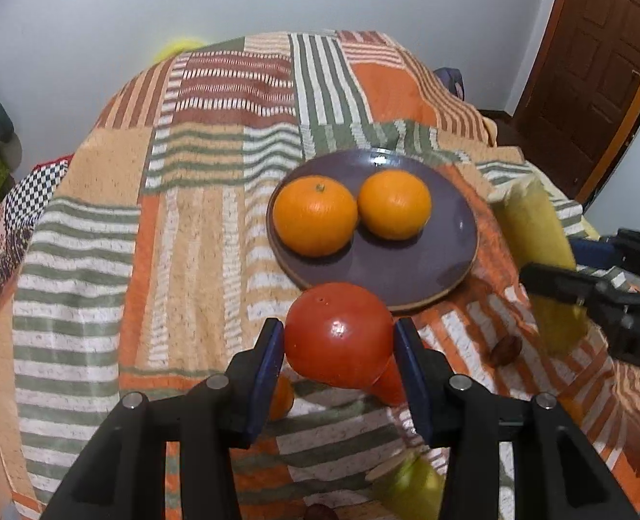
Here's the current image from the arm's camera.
Pixel 243,331: less than 40 centimeters from camera?
Yes
How far away from the viewer does pixel 342,296 sit? I need it in centimetres.
12.3 centimeters
quick check: pixel 105,103 or pixel 368,485 closer to cam?
Pixel 368,485
